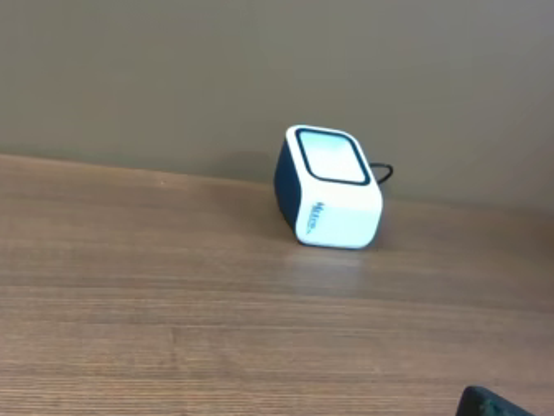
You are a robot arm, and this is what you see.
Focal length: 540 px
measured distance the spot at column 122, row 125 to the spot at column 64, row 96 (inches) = 2.8
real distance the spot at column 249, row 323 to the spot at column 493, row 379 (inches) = 7.6
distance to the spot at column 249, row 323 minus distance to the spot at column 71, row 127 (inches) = -6.5
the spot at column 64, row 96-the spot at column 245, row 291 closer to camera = spot at column 245, row 291
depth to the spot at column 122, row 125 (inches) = 23.4
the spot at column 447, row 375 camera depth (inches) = 16.7
